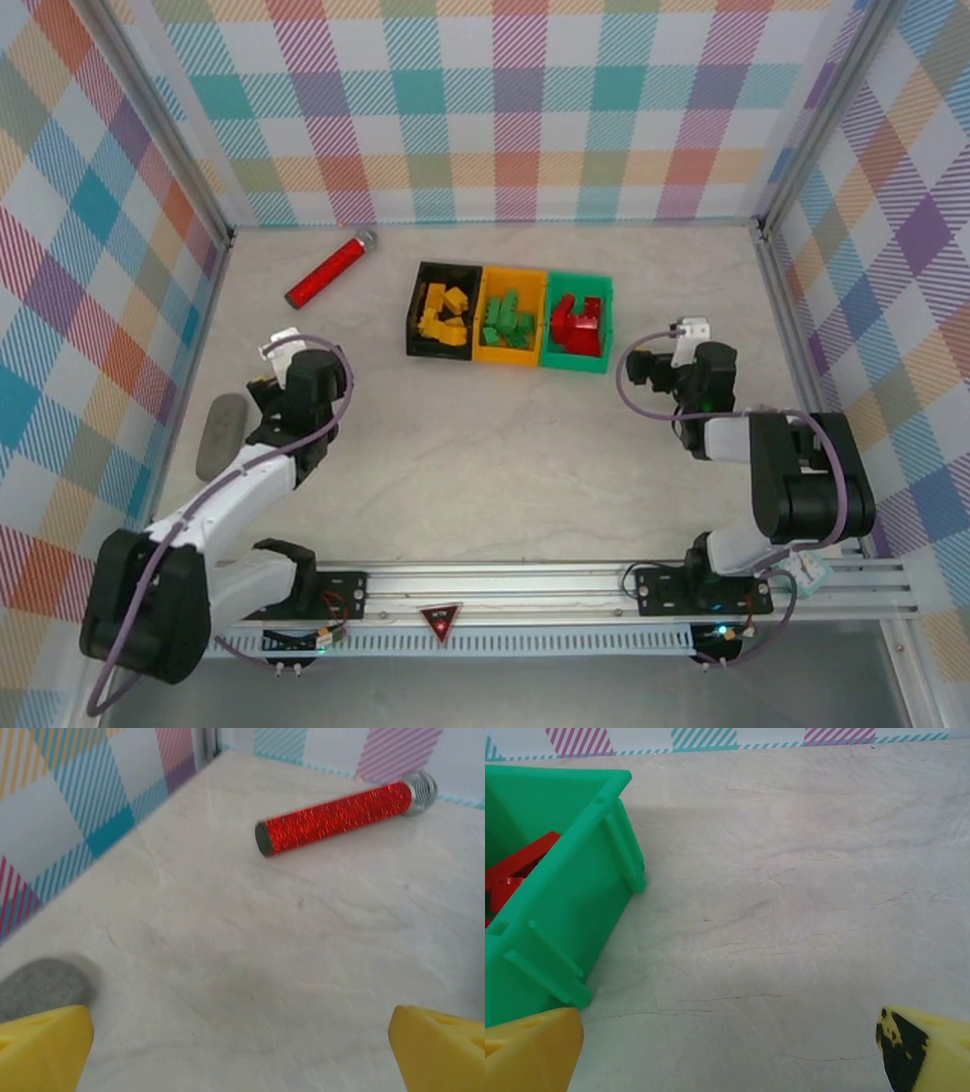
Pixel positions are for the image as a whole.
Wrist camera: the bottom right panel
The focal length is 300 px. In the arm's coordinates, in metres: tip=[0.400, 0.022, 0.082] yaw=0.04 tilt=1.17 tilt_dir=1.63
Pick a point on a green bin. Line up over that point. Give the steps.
Green bin: pixel (561, 887)
Going straight down, the gripper lands at: (737, 1074)
Gap right in the image ≈ -0.080 m
Gap up in the image ≈ 0.069 m
Image right, in the arm's axes = (cos(yaw), sin(yaw)) = (cos(0.04), sin(0.04)) = (0.999, 0.040)
Image up, in the arm's axes = (-sin(yaw), cos(yaw)) = (-0.040, 0.999)
Move = gap right × image right + gap up × image up = -0.080 × (0.999, 0.040) + 0.069 × (-0.040, 0.999) = (-0.083, 0.066) m
New position = tip + move = (0.400, 0.022) + (-0.083, 0.066) = (0.317, 0.088) m
Length of the move = √((-0.083)² + 0.066²) = 0.106 m
Lined up to begin with (within 0.02 m)? 0.106 ≥ 0.02, so no
